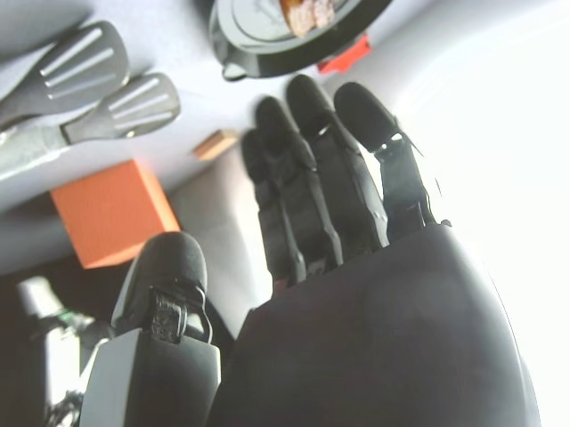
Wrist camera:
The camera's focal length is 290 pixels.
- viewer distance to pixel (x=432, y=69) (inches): 14.3
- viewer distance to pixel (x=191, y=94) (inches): 11.6
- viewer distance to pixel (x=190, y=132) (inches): 14.7
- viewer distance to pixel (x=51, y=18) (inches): 6.1
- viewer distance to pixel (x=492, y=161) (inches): 15.0
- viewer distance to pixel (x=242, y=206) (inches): 22.1
